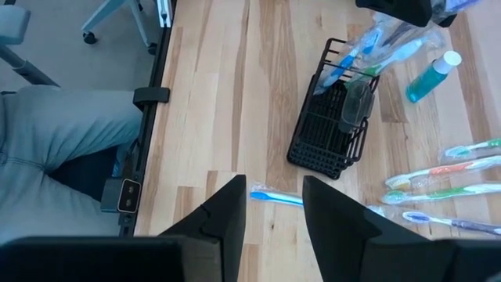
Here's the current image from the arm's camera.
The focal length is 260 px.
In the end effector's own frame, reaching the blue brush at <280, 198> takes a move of 0.03 m to the right, 0.15 m down and 0.22 m forward.
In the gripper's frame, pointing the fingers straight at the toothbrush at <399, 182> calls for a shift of 0.20 m to the right and 0.12 m down.
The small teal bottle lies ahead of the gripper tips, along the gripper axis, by 0.27 m.
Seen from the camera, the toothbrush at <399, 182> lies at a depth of 0.36 m.
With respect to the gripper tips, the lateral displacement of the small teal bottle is 0.24 m to the right.
